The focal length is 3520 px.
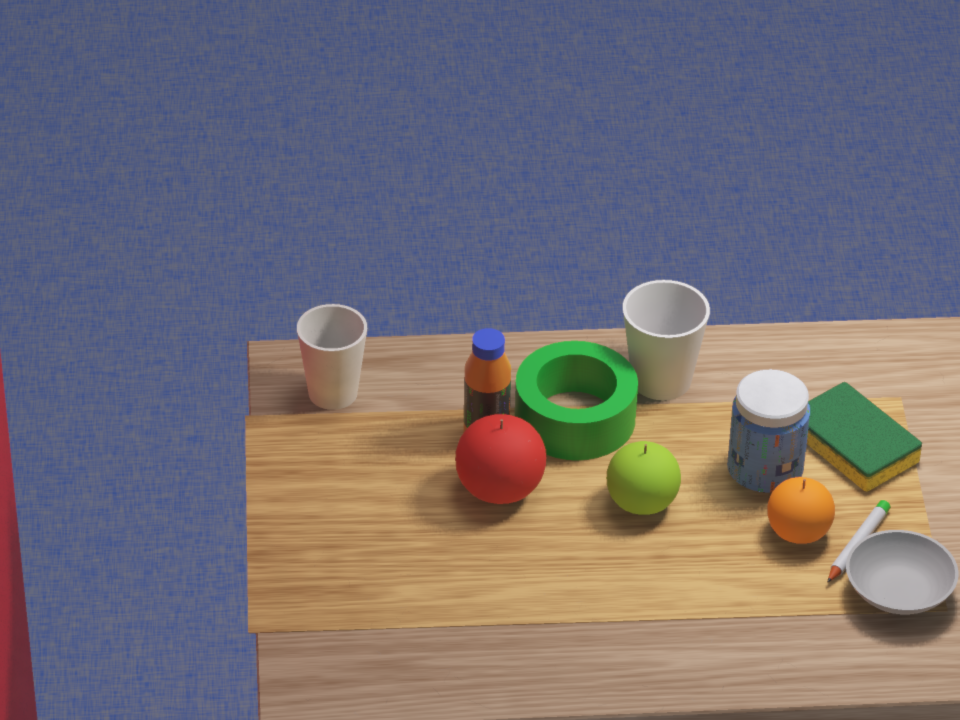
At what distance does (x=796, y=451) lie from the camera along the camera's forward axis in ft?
10.629

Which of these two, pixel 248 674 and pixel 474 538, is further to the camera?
pixel 248 674

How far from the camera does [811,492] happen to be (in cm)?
319.1

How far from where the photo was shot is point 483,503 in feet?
10.675

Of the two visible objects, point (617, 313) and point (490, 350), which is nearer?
point (490, 350)

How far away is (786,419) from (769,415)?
0.016 metres

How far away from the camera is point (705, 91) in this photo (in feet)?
16.259

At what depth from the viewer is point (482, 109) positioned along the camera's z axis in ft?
16.132

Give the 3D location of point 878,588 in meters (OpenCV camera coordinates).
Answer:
(0.359, 0.206, 3.175)

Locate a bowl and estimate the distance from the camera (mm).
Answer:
(901,571), 3191 mm

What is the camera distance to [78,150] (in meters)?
4.834

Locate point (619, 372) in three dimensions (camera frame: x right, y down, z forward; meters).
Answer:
(0.132, 0.012, 3.319)

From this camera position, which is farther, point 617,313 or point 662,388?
point 617,313

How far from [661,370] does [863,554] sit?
281 millimetres

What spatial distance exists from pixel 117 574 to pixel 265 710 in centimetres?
119.9

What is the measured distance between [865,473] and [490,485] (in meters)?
0.351

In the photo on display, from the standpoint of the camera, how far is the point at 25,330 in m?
4.557

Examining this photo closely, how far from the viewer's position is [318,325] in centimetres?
333.8
